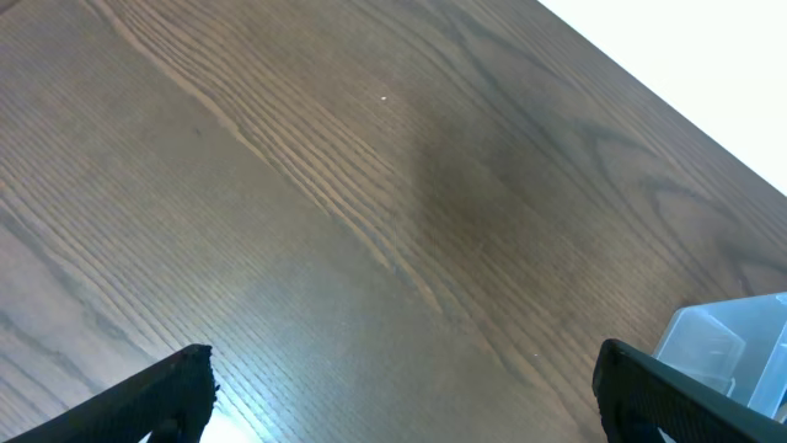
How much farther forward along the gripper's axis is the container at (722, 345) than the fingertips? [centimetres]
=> about 23cm
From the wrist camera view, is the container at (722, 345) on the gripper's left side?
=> nope
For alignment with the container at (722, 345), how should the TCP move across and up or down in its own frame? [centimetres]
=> 32cm to the right, 21cm down
